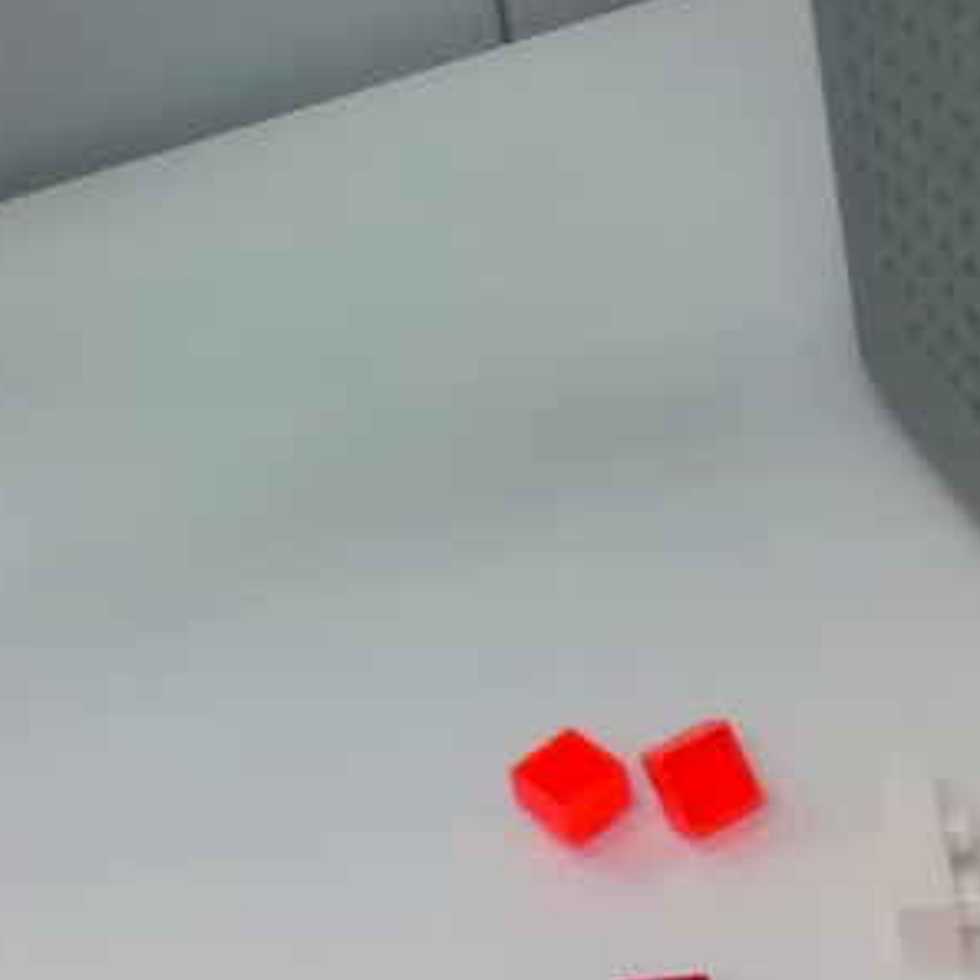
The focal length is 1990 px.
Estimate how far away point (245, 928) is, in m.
0.375
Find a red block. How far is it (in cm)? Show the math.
Pixel: (575, 783)
Endpoints: (540, 752), (610, 822)
Size in pixels = √((610 - 540)² + (822 - 752)²) = 99 px
Physical size ≈ 1.8 cm
Depth = focal length · physical size / size in pixels = 1990 · 1.8 / 99 = 36.2 cm
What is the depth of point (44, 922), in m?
0.390
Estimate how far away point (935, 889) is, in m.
0.326
